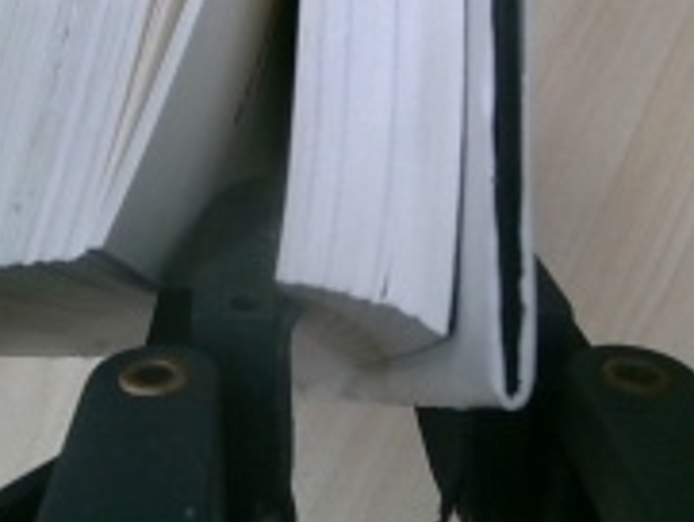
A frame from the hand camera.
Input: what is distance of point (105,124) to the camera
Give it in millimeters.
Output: approximately 79 millimeters
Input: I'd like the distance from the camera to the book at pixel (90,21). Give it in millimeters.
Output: approximately 81 millimeters
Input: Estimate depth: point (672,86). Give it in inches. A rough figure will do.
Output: approximately 11 inches
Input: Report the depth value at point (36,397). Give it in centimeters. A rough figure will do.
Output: approximately 26 centimeters
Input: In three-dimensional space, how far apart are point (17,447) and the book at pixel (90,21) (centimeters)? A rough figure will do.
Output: approximately 21 centimeters
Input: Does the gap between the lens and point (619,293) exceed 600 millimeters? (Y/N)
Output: N
